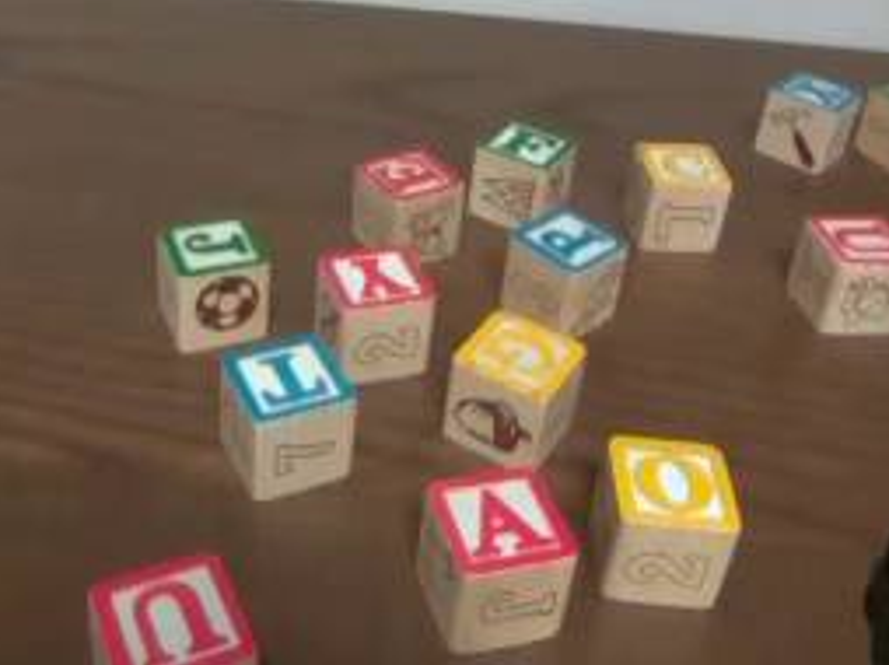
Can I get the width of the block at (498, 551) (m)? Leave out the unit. 0.041
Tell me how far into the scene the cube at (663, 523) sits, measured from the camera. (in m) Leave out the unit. 0.279
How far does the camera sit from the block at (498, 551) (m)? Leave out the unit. 0.269
